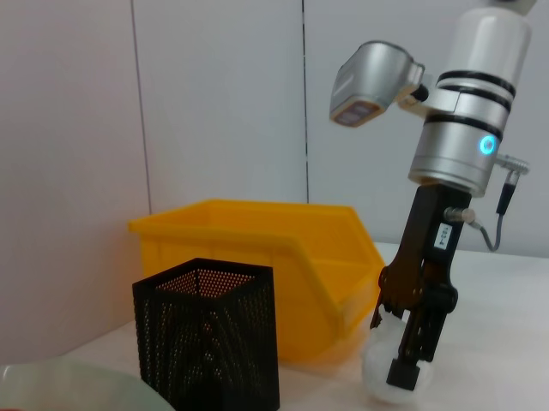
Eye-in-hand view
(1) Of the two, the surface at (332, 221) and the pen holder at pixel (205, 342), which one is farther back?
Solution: The surface at (332, 221).
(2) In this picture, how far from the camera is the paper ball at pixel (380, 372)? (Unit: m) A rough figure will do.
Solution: 0.37 metres.
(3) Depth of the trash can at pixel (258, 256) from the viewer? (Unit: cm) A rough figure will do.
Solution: 45 centimetres.
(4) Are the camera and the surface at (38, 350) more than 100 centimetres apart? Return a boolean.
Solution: False
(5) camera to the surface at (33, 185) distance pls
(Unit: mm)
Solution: 457 millimetres.
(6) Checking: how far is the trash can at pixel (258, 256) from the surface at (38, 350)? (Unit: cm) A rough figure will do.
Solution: 22 centimetres.
